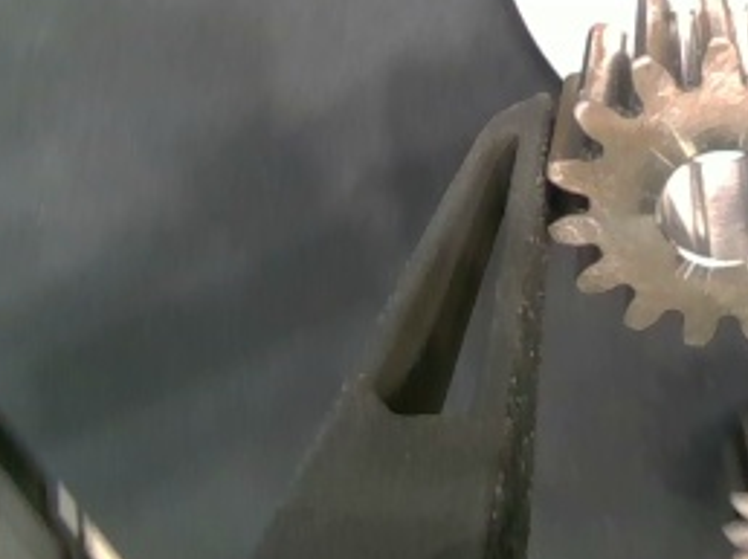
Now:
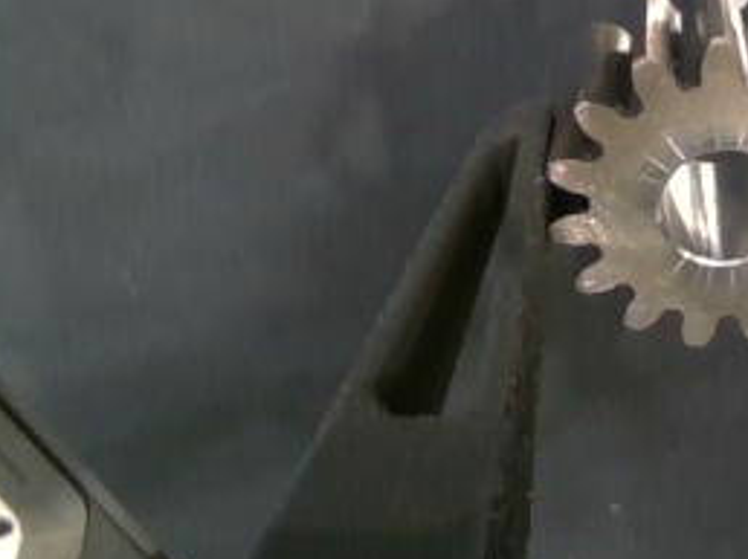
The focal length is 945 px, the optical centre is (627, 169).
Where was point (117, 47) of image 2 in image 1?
out of view
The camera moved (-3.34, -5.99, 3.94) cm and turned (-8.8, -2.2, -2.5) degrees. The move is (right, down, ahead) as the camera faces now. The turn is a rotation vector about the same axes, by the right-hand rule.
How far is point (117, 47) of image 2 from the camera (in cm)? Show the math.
In image 1: out of view, so can't triangulate
Estimated depth ≈ 18.2 cm
